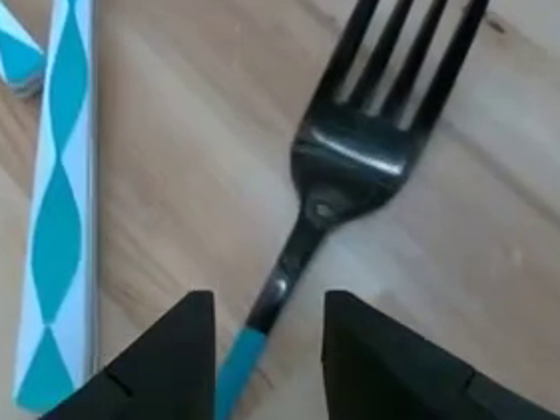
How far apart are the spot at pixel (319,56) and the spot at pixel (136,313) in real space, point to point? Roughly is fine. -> approximately 0.07 m
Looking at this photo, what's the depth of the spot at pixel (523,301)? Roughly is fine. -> approximately 0.13 m
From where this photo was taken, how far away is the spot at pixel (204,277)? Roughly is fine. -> approximately 0.13 m
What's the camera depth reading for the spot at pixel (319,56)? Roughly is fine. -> approximately 0.14 m
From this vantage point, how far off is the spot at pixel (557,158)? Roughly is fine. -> approximately 0.14 m
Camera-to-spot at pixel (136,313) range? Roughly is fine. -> approximately 0.13 m
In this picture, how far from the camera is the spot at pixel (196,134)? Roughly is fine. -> approximately 0.14 m
